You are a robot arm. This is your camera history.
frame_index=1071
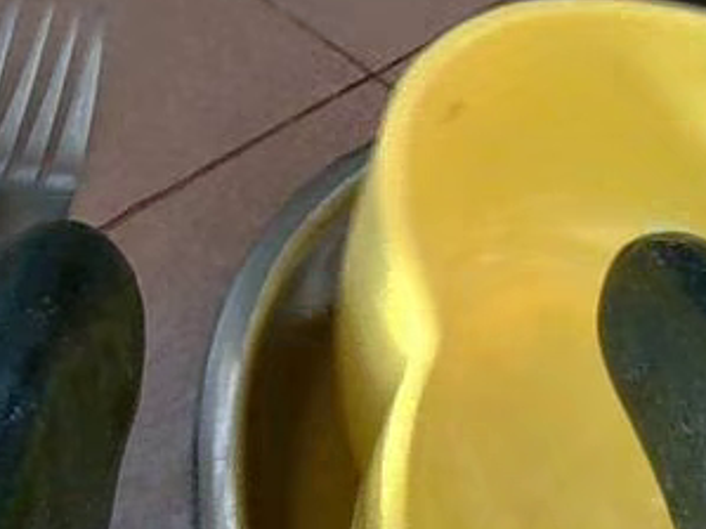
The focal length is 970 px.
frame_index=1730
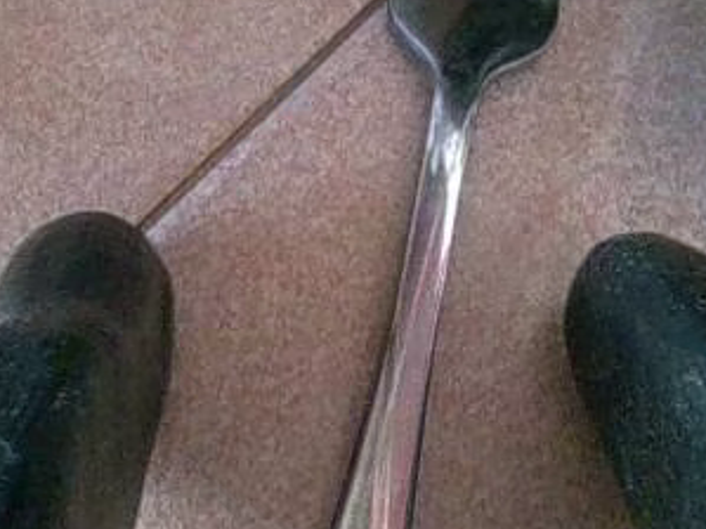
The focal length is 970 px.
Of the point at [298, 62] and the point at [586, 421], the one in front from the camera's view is the point at [586, 421].
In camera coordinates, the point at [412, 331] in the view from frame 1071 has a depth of 9.7 centimeters.
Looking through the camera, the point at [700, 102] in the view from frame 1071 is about 16.6 centimeters away.
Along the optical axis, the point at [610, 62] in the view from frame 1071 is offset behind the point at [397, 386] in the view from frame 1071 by 6.5 centimeters.
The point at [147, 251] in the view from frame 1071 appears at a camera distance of 17.0 centimeters.
